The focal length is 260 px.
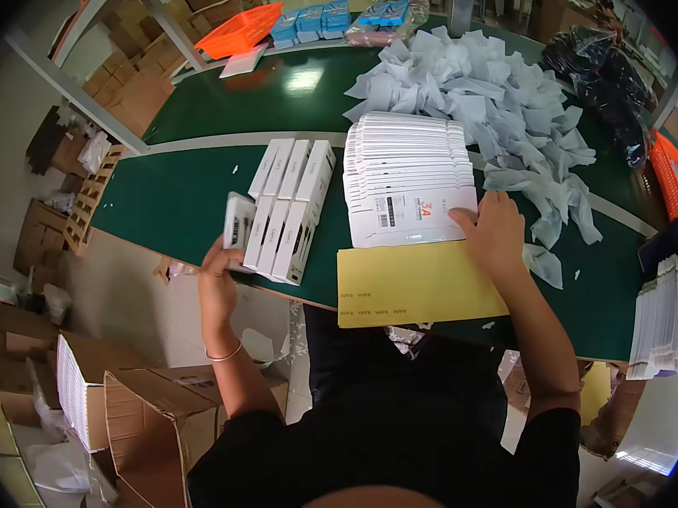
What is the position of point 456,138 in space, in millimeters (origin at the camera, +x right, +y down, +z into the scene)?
(196, -191, 368)

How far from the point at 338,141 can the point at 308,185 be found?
14.6 cm

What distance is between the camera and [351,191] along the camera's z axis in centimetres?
41.7

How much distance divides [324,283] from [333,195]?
6.08 inches

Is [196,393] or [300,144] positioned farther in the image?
[196,393]

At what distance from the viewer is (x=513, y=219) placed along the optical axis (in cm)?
29.7

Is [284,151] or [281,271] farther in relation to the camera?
[284,151]

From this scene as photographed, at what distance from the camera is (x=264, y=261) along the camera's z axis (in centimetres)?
37.5

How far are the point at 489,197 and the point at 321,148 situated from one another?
0.278 meters

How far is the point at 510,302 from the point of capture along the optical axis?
286 mm

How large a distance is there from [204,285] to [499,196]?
0.458 m

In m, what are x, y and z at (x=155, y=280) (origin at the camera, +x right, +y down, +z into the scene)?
(-1.240, 0.175, 1.435)

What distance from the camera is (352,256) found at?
410mm

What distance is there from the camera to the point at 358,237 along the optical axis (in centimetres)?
41.1

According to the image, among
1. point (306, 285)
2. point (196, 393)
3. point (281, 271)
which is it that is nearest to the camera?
point (281, 271)

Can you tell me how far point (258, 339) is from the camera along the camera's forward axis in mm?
954

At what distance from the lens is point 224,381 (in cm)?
36.9

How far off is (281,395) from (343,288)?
874mm

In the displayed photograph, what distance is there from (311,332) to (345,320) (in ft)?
0.926

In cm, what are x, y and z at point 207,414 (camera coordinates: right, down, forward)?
(-33.6, 41.3, 51.2)

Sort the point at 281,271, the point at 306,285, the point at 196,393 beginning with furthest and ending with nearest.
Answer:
the point at 196,393
the point at 306,285
the point at 281,271

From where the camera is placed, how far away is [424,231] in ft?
1.279
